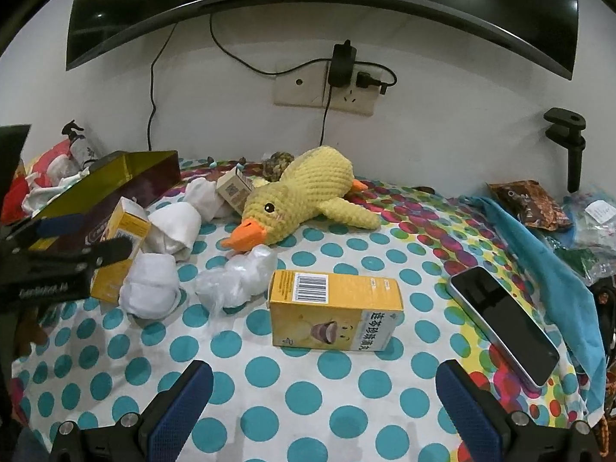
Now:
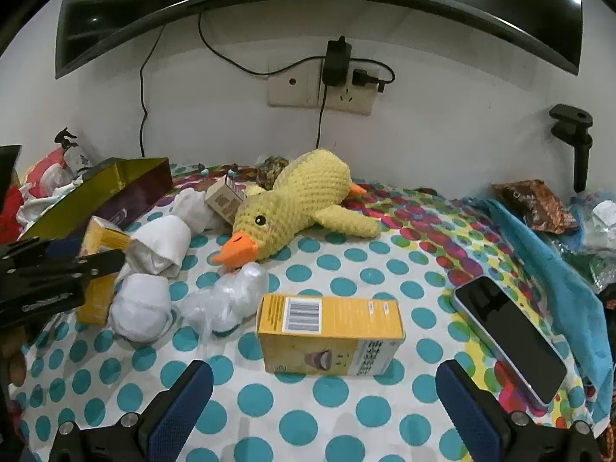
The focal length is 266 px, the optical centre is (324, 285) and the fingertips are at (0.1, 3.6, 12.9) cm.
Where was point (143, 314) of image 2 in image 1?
[153, 292]
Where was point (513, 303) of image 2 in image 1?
[507, 294]
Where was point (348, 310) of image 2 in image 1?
[352, 286]
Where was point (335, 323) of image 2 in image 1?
[341, 295]
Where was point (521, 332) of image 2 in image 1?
[514, 320]
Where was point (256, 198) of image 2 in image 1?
[265, 188]
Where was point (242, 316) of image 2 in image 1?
[251, 294]
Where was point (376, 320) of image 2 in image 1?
[378, 294]
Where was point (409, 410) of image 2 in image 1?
[408, 384]
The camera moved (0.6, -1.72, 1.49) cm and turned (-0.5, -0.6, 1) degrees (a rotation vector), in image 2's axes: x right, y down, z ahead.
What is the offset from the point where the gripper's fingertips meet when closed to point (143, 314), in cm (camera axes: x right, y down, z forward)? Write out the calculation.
In image 1: (153, 292)
Lens distortion: too large to triangulate
Depth ≈ 16.1 cm
Right of the camera ≈ -13.3 cm
Down from the camera ≈ 2.1 cm
From the fingertips = (right, down, depth) - fingertips = (-13.3, 2.1, 16.1) - (0.1, 3.6, 12.9) = (-13.4, -1.5, 3.2) cm
Is that point where the fingertips would close? no
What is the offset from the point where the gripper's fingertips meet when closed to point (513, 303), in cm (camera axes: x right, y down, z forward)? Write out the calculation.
In image 1: (507, 294)
Lens distortion: too large to triangulate
Depth ≈ 23.2 cm
Right of the camera ≈ 20.3 cm
Down from the camera ≈ 1.9 cm
From the fingertips = (right, down, depth) - fingertips = (20.3, 1.9, 23.2) - (0.1, 3.6, 12.9) = (20.2, -1.7, 10.3) cm
Is that point where the fingertips would close? no
